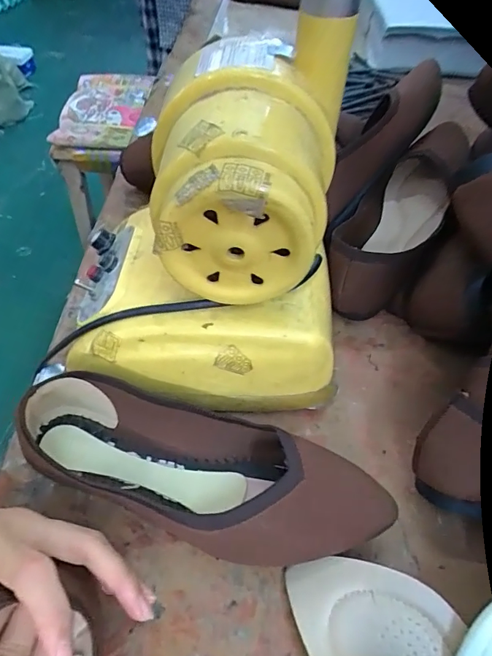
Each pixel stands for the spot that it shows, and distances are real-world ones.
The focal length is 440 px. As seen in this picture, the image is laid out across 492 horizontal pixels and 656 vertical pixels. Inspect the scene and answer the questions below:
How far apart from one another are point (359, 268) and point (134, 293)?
0.181m

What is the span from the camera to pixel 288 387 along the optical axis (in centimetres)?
32.9

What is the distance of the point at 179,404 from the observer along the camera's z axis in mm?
307

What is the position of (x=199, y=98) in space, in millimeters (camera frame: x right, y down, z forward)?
(-28, -137, 264)

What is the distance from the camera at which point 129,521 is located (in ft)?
0.969

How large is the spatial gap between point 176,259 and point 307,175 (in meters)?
0.088

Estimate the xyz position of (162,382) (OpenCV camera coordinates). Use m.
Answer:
(-0.062, 0.040, 0.327)

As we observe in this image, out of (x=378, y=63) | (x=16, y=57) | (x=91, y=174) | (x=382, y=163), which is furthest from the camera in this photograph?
(x=16, y=57)

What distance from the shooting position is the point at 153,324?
1.003 feet

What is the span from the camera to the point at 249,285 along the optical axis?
27.6 centimetres

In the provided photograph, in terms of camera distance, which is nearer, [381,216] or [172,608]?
[172,608]

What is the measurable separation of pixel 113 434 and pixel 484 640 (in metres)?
0.256

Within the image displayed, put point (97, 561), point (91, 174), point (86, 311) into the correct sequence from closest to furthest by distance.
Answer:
point (97, 561) < point (86, 311) < point (91, 174)

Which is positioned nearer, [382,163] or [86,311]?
[86,311]

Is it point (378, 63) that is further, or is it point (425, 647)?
point (378, 63)

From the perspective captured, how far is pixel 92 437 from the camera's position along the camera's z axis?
0.322 meters

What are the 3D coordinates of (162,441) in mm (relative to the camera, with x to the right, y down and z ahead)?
(-61, 83, 323)

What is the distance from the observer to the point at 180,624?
0.262 m

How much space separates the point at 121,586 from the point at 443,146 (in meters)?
0.483

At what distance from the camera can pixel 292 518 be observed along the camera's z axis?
272 millimetres

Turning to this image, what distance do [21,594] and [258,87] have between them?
29.0cm

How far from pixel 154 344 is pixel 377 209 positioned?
28.2 cm

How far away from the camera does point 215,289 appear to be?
279 millimetres
